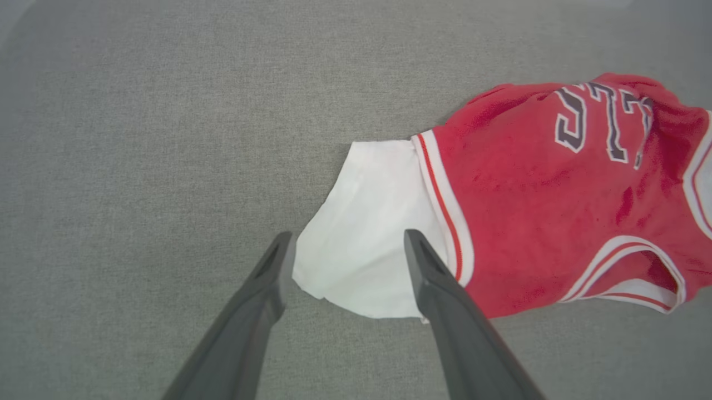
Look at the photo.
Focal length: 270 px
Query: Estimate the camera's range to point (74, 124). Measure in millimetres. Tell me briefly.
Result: Around 211 mm.
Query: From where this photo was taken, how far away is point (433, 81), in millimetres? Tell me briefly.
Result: Depth: 250 mm.
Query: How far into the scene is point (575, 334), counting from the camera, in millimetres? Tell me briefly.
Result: Somewhere near 203 mm.
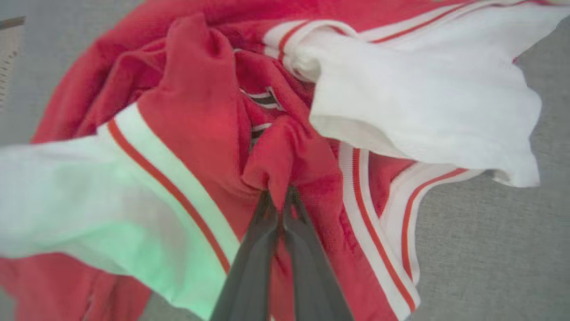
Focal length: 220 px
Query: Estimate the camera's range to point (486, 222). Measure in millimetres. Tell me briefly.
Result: Around 124 mm.
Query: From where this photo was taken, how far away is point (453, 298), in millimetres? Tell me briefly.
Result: Depth: 123 mm.
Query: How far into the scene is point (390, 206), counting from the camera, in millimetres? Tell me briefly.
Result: Somewhere near 112 mm.
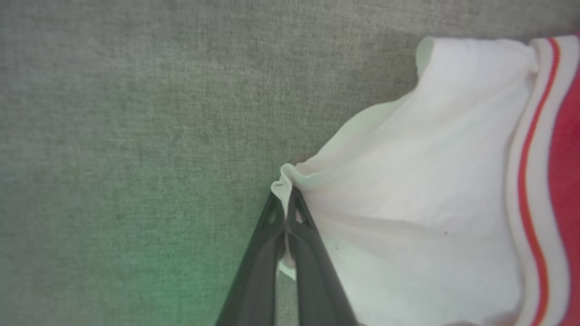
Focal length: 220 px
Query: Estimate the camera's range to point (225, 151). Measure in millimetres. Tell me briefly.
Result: Around 82 mm.
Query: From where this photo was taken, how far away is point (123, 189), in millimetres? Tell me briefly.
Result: Depth: 81 mm.
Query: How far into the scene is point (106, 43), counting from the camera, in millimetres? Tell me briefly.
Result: Somewhere near 72 mm.
